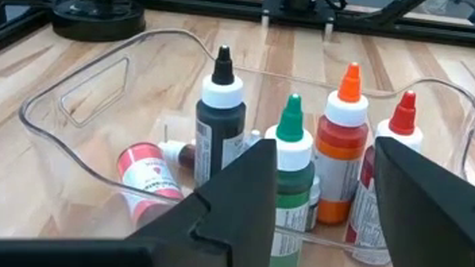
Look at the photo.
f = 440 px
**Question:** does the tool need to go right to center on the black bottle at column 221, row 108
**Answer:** Nope.

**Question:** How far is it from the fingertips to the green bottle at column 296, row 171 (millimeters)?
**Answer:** 141mm, roughly.

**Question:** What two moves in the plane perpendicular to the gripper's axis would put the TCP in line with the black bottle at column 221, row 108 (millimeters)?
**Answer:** The gripper should go 57mm left and 62mm down.

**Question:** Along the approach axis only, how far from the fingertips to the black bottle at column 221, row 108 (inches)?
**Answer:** That'd be 7.0in.

